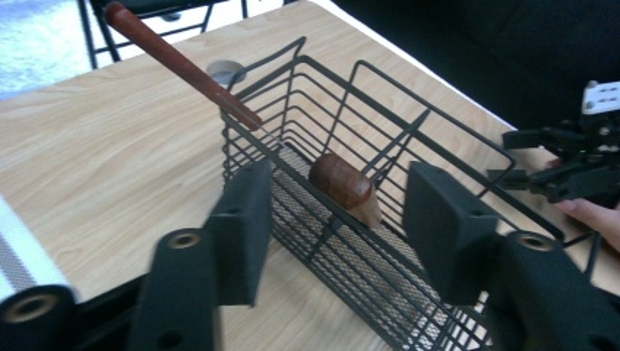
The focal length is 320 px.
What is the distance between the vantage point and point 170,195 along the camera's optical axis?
286 millimetres

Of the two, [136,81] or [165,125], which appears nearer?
[165,125]

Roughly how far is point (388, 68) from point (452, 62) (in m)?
0.913

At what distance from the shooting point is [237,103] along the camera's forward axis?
0.185 metres

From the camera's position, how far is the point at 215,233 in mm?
74

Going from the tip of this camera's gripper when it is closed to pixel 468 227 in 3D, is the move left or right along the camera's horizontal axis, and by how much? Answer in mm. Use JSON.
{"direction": "right", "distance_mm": 28}

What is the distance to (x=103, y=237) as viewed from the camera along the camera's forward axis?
0.253m

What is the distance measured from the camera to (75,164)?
0.286m

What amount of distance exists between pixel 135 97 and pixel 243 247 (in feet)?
1.112

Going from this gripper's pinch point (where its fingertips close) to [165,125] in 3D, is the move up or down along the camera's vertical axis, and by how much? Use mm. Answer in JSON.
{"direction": "up", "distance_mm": 61}

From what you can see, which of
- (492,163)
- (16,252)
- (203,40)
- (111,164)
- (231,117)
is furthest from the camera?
(203,40)

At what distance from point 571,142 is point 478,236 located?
1.209 ft

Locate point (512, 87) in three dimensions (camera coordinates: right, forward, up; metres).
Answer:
(0.711, 1.107, 0.312)

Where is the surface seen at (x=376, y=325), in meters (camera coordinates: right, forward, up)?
(0.047, 0.224, -0.106)

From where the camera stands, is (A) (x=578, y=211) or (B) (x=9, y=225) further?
(A) (x=578, y=211)

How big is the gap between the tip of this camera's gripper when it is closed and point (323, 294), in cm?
17.2

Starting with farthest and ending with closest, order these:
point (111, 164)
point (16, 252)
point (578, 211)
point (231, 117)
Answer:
point (578, 211) > point (111, 164) > point (16, 252) > point (231, 117)

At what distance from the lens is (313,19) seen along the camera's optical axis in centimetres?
51.0

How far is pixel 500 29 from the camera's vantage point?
1.052 m

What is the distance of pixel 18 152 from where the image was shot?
0.924ft

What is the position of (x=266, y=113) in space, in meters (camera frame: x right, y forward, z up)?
(-0.051, 0.371, 0.073)

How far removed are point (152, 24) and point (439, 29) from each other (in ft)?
3.910

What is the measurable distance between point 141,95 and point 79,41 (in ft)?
4.127

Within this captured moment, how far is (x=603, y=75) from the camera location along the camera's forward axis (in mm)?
924

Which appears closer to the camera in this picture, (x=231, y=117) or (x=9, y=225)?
(x=231, y=117)

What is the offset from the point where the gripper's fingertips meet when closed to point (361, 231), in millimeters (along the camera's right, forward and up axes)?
(17, 47, -21)

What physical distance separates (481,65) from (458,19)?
0.183 meters
